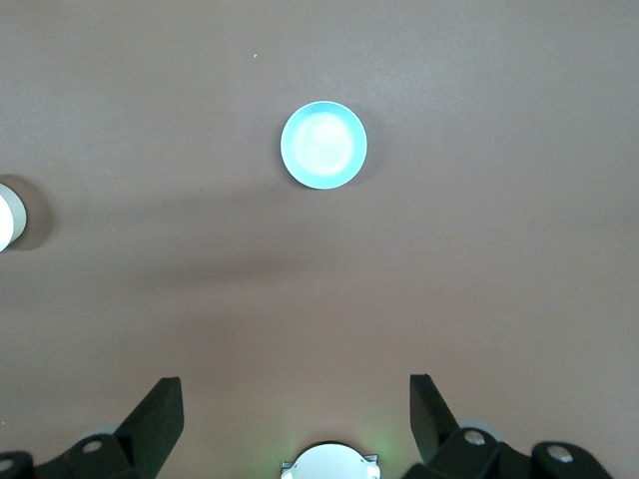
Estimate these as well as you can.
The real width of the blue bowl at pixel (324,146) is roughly 12 centimeters.
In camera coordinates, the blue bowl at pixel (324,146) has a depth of 58 centimeters.
